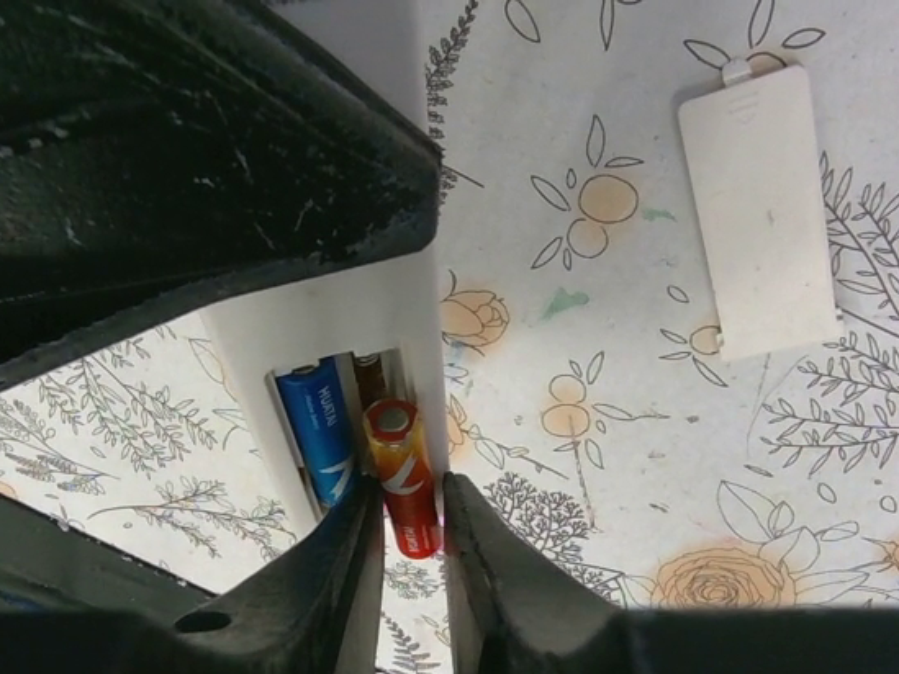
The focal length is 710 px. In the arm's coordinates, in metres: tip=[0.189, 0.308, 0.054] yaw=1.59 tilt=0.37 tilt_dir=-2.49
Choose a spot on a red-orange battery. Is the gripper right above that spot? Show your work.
Red-orange battery: pixel (392, 416)
Where the gripper would land: (412, 487)
Error right in the image ≈ -0.001 m
Error up in the image ≈ 0.026 m
Image right, in the arm's axes = (cos(yaw), sin(yaw)) = (cos(1.59), sin(1.59)) = (-0.019, 1.000)
Image up, in the arm's axes = (-sin(yaw), cos(yaw)) = (-1.000, -0.019)
Move = error right × image right + error up × image up = -0.001 × (-0.019, 1.000) + 0.026 × (-1.000, -0.019) = (-0.026, -0.001) m
Target = tip + move = (0.189, 0.308) + (-0.026, -0.001) = (0.163, 0.307) m
Length of the move = √((-0.026)² + (-0.001)²) = 0.026 m
Lined up (within 0.02 m)? 0.026 ≥ 0.02, so no
